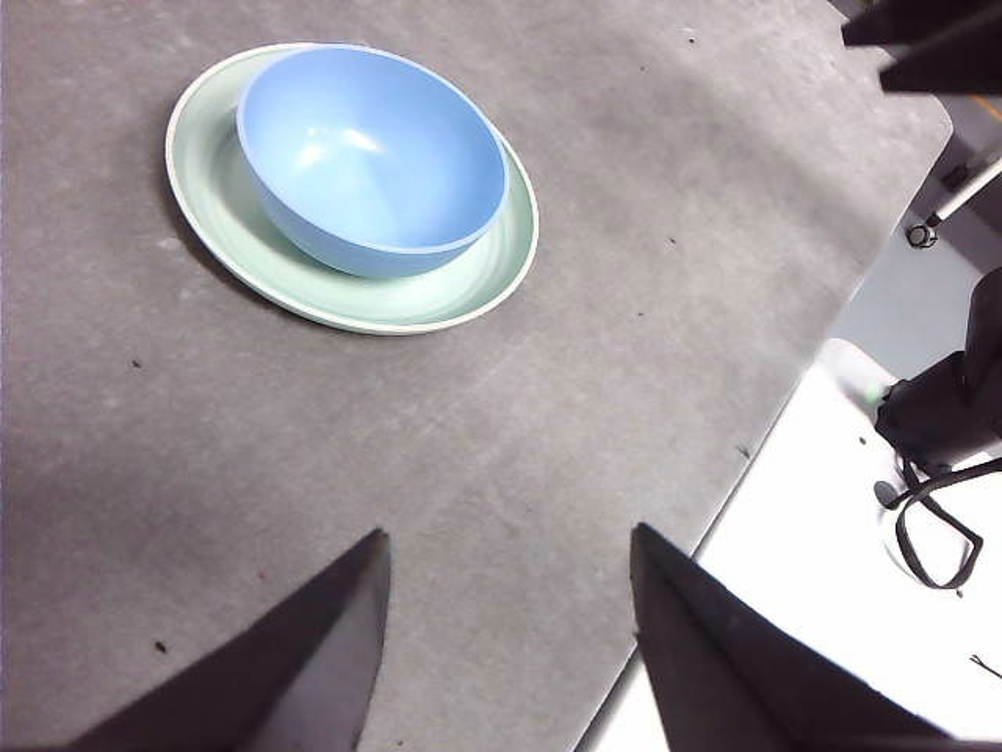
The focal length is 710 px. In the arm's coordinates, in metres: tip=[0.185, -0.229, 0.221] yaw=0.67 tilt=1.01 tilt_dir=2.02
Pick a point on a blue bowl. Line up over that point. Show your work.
Blue bowl: pixel (381, 168)
Spot straight below the gripper: (349, 736)
Gap right in the image ≈ -0.024 m, after correcting for the viewing angle (in raw pixels, the point is right of the landing spot)
Gap up in the image ≈ 0.301 m
Image right, in the arm's axes = (cos(yaw), sin(yaw)) = (cos(0.67), sin(0.67)) = (0.784, 0.621)
Image up, in the arm's axes = (-sin(yaw), cos(yaw)) = (-0.621, 0.784)
Move = gap right × image right + gap up × image up = -0.024 × (0.784, 0.621) + 0.301 × (-0.621, 0.784) = (-0.206, 0.221) m
Goal = tip + move = (0.185, -0.229) + (-0.206, 0.221) = (-0.021, -0.008) m
Distance to move = √((-0.206)² + 0.221²) = 0.302 m
Lined up before the move (within 0.02 m)? 0.302 ≥ 0.02, so no
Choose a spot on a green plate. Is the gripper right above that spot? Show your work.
Green plate: pixel (207, 168)
Spot straight below the gripper: (349, 736)
Gap right in the image ≈ -0.111 m
Gap up in the image ≈ 0.255 m
Image right, in the arm's axes = (cos(yaw), sin(yaw)) = (cos(0.67), sin(0.67)) = (0.784, 0.621)
Image up, in the arm's axes = (-sin(yaw), cos(yaw)) = (-0.621, 0.784)
Move = gap right × image right + gap up × image up = -0.111 × (0.784, 0.621) + 0.255 × (-0.621, 0.784) = (-0.245, 0.131) m
Goal = tip + move = (0.185, -0.229) + (-0.245, 0.131) = (-0.060, -0.098) m
Distance to move = √((-0.245)² + 0.131²) = 0.278 m
Lined up (within 0.02 m)? 0.278 ≥ 0.02, so no
